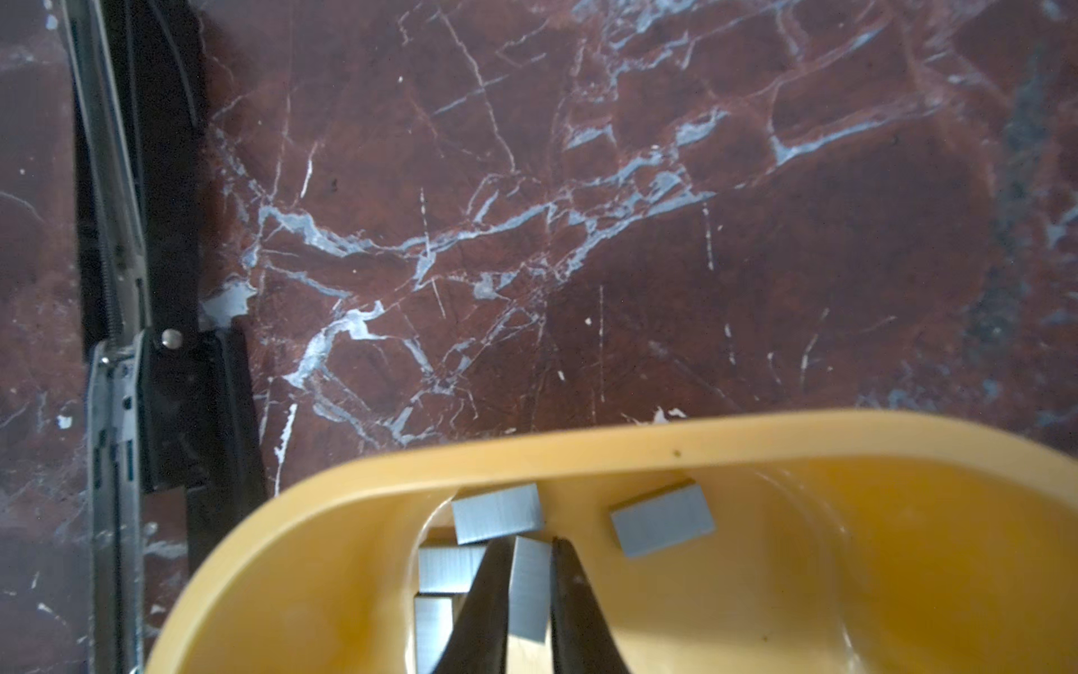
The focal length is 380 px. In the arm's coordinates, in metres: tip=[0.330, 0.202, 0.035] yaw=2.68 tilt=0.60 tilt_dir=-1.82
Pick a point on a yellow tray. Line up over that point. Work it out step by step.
Yellow tray: pixel (889, 553)
Going straight down, the gripper lands at: (530, 530)
Offset right in the picture ≈ 0.090 m
Offset up in the picture ≈ 0.001 m
Picture right, in the arm's axes = (cos(yaw), sin(yaw)) = (cos(2.68), sin(2.68)) = (-0.895, 0.445)
Picture up, in the arm's axes = (-sin(yaw), cos(yaw)) = (-0.445, -0.895)
Move = offset right · picture right + offset up · picture up = 0.090 · (-0.895, 0.445) + 0.001 · (-0.445, -0.895) = (-0.081, 0.039) m
Target = tip + move = (0.330, 0.202) + (-0.081, 0.039) = (0.249, 0.241) m
Distance to move = √((-0.081)² + 0.039²) = 0.090 m
Lined up already (within 0.02 m)? 0.090 ≥ 0.02, so no
